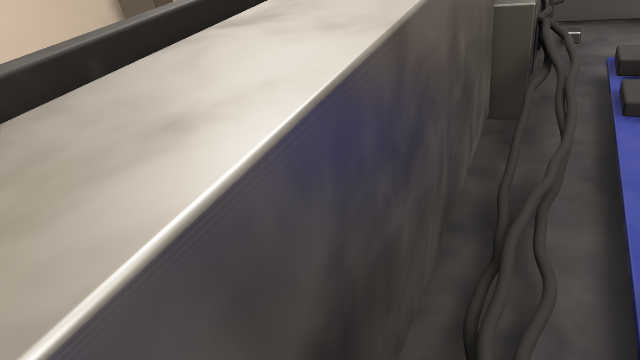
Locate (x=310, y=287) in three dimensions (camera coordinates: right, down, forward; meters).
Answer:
(-0.002, 0.027, 0.110)

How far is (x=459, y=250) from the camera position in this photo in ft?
0.859

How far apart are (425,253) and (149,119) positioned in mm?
162

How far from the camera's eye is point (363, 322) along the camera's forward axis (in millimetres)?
151

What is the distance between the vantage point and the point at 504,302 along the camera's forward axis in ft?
0.604

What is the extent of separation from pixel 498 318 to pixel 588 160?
7.85 inches

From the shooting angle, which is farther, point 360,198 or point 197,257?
point 360,198

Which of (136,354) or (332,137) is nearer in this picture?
(136,354)

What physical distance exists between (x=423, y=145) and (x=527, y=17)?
8.33 inches

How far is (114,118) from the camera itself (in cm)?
11.1

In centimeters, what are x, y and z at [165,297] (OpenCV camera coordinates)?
(-2.3, 1.8, 6.6)

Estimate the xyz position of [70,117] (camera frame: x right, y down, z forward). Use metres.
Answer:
(-0.066, -0.017, 0.117)

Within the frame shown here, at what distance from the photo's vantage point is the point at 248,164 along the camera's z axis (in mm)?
82

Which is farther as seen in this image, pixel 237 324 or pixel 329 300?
pixel 329 300

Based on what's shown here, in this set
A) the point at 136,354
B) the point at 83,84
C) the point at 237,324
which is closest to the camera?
the point at 136,354

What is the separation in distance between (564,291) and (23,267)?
0.779 ft

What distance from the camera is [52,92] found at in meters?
0.145

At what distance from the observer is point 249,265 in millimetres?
85

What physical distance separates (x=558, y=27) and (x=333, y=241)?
1.109 feet

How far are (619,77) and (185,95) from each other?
1.290 feet

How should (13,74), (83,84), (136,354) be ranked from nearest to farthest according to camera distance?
(136,354) → (13,74) → (83,84)

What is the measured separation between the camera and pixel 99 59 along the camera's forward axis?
0.520 ft

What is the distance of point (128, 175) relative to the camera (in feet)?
0.274
